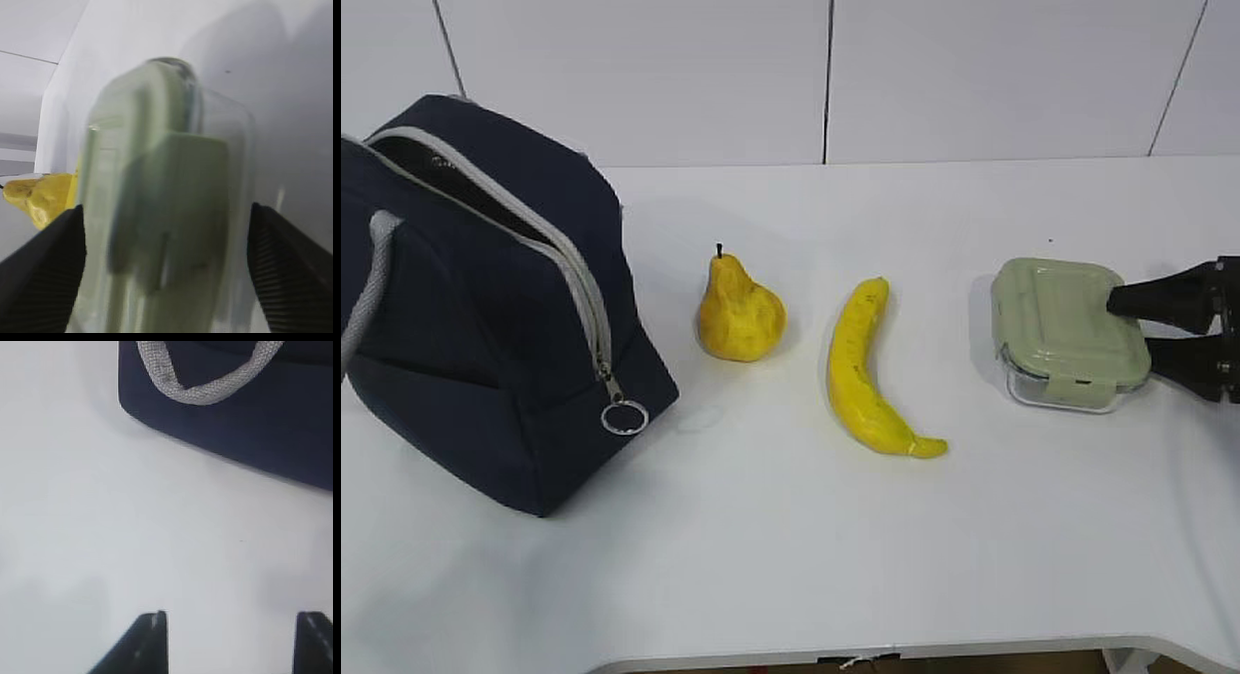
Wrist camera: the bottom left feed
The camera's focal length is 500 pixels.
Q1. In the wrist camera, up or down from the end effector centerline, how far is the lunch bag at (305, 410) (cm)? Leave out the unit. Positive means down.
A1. -2.5

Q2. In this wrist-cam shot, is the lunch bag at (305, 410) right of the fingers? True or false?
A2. true

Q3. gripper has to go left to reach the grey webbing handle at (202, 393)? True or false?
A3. true

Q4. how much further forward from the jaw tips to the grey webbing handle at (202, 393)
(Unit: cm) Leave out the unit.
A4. 18.8

